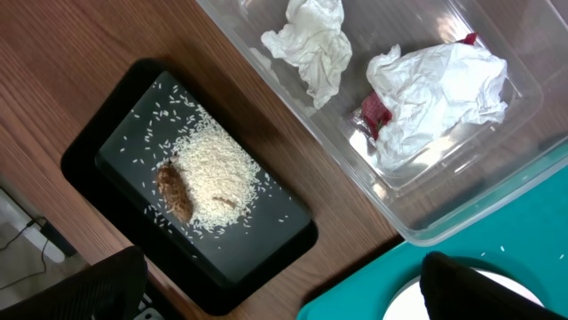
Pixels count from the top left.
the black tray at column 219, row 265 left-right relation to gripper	left
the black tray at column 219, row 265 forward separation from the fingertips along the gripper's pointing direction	21.0 cm
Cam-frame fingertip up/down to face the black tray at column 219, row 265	down
